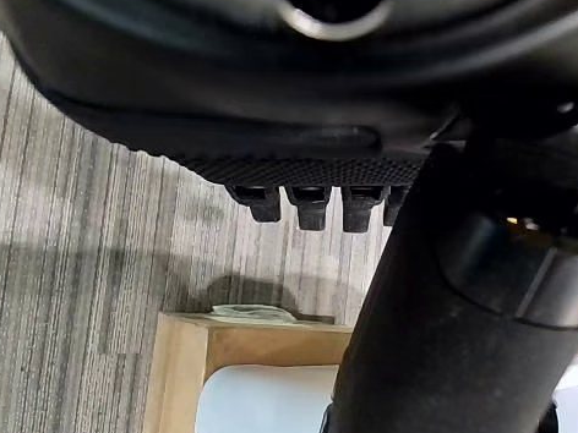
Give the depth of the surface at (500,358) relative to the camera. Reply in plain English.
It's about 5.6 cm away.
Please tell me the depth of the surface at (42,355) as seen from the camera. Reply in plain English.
It's about 46.0 cm away.
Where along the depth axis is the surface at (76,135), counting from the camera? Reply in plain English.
Approximately 49.9 cm.
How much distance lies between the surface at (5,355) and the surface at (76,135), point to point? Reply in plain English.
That's roughly 26.3 cm.
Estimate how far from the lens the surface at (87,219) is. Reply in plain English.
Estimated at 49.7 cm.
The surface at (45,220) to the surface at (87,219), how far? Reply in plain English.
Close to 4.0 cm.
